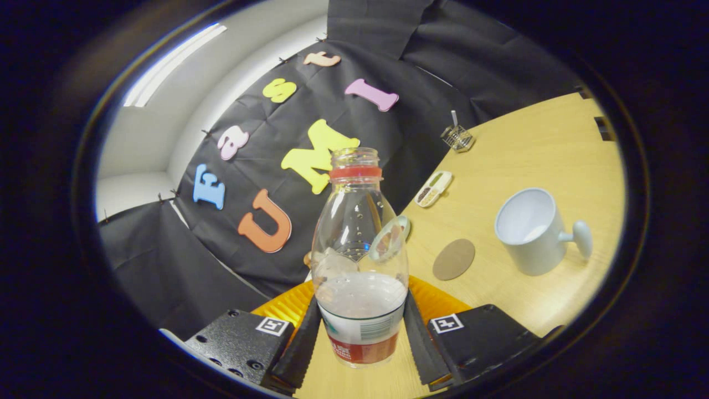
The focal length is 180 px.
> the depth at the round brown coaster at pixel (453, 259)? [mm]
299 millimetres.
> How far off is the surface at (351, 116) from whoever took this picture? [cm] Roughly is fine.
Depth: 83 centimetres.
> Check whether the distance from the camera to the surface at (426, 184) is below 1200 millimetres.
Yes.
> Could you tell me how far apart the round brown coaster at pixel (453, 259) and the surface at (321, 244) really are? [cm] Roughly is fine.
About 31 centimetres apart.
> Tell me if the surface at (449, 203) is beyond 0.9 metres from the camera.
No.
